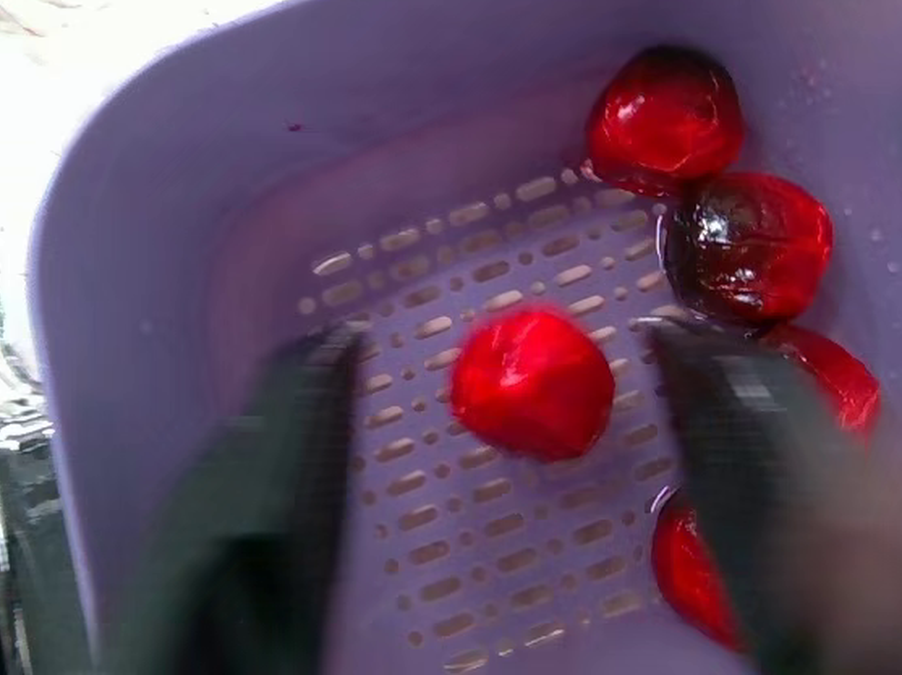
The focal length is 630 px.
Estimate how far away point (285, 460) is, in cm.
6.7
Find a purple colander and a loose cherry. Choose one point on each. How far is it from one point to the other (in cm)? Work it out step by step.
Purple colander: at (174, 222), depth ~ 12.5 cm
Loose cherry: at (533, 381), depth ~ 11.2 cm
Offset across the image ~ 7.5 cm
Depth offset = 12.5 - 11.2 = 1.3 cm
Distance = sqrt(offset across the image**2 + depth offset**2) = sqrt(7.5**2 + 1.3**2) = 7.6 cm
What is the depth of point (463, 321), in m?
0.15
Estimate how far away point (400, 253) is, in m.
0.15
